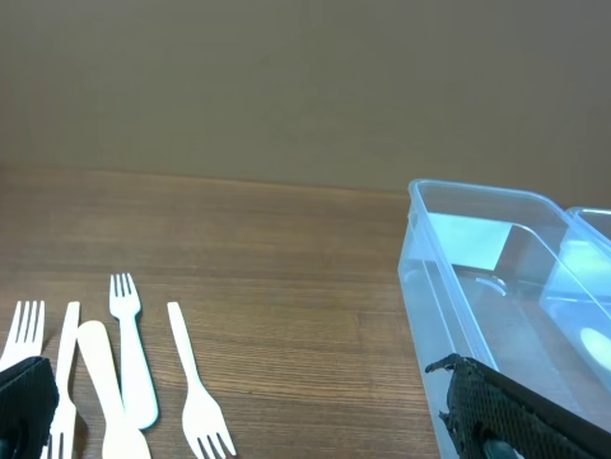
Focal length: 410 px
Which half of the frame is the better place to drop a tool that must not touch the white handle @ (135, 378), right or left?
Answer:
right
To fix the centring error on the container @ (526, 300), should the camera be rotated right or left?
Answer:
right
